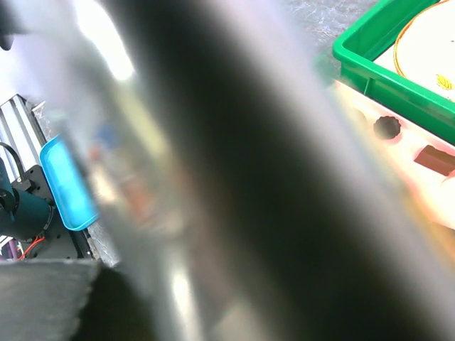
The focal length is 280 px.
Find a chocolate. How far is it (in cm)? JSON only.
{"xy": [436, 160], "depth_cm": 29.6}
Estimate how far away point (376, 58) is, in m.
0.367
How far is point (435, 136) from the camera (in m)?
0.313
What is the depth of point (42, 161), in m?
0.458
